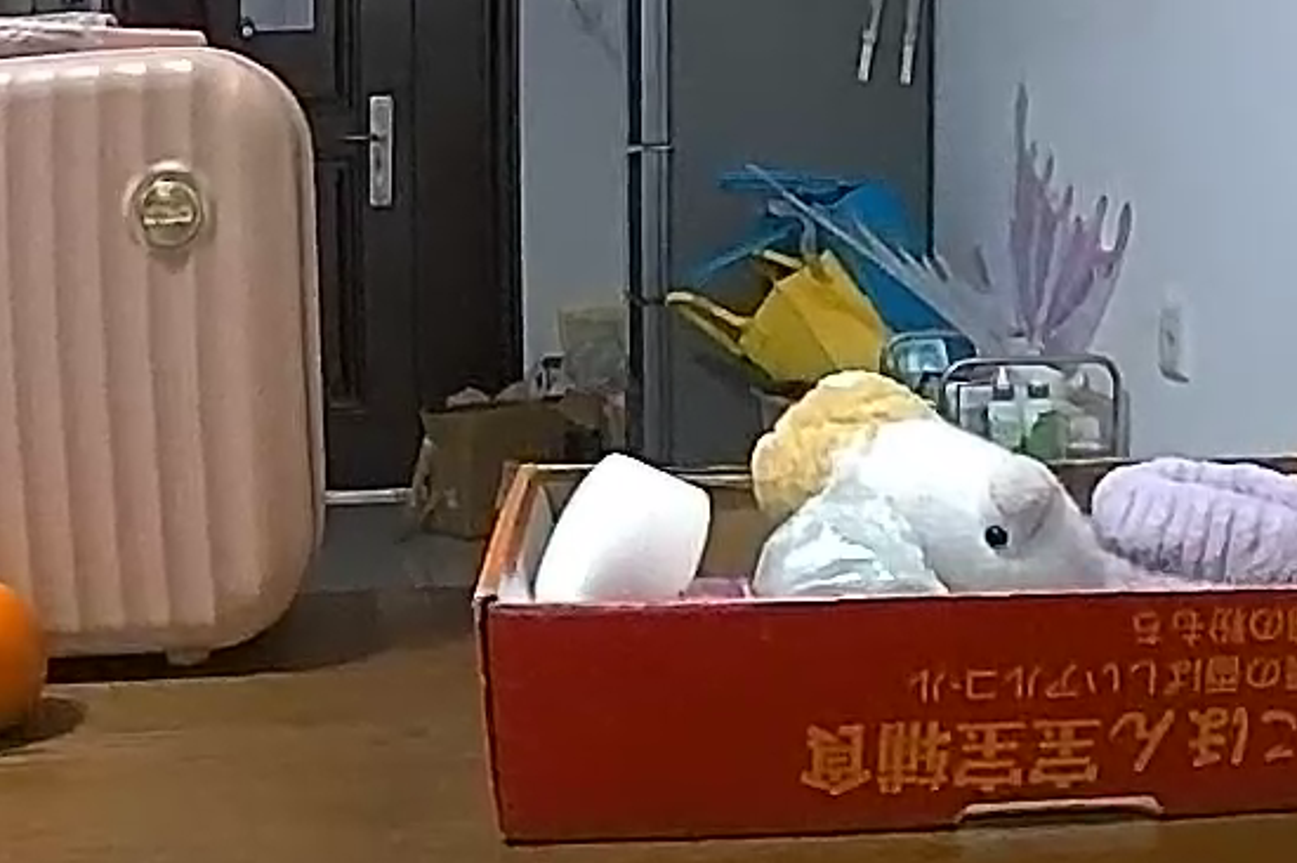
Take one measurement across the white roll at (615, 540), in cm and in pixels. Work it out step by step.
Real size ≈ 4.7 cm
Edges: (560, 518), (697, 574)
Size in the image = √((697 − 560)² + (574 − 518)²) = 148 px
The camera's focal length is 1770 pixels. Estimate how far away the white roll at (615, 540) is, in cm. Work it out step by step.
Distance from the camera = focal length × real size ÷ size in the image = 1770 × 4.7 ÷ 148 = 56.2 cm
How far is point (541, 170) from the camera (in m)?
4.923
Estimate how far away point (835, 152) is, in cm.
326.5
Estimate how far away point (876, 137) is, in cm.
327.3
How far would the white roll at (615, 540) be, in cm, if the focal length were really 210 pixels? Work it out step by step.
Distance from the camera = focal length × real size ÷ size in the image = 210 × 4.7 ÷ 148 = 6.7 cm
